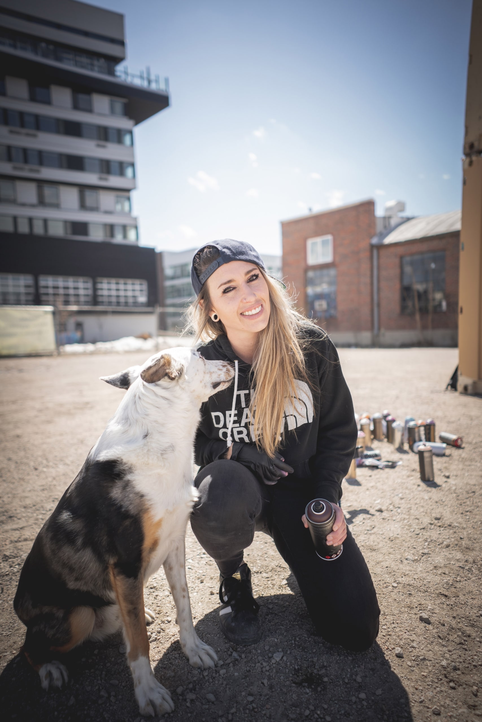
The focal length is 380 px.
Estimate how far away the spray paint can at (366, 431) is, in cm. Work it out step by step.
Endpoints: (364, 417), (367, 446)
Actual size ≈ 36.7 cm
Apparent size = √((367 − 364)² + (446 − 417)²) = 29 px
Distance = focal length × actual size / apparent size = 380 × 36.7 / 29 = 480.9 cm
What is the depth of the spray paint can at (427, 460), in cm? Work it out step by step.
Endpoints: (424, 443), (427, 481)
Actual size ≈ 37.2 cm
Apparent size = √((427 − 424)² + (481 − 443)²) = 38 px
Distance = focal length × actual size / apparent size = 380 × 37.2 / 38 = 372.0 cm
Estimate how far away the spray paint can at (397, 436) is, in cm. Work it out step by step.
Endpoints: (396, 420), (397, 448)
Actual size ≈ 35.9 cm
Apparent size = √((397 − 396)² + (448 − 420)²) = 28 px
Distance = focal length × actual size / apparent size = 380 × 35.9 / 28 = 487.2 cm
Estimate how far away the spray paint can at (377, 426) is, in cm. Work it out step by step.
Endpoints: (377, 412), (378, 440)
Actual size ≈ 36.7 cm
Apparent size = √((378 − 377)² + (440 − 412)²) = 28 px
Distance = focal length × actual size / apparent size = 380 × 36.7 / 28 = 498.1 cm
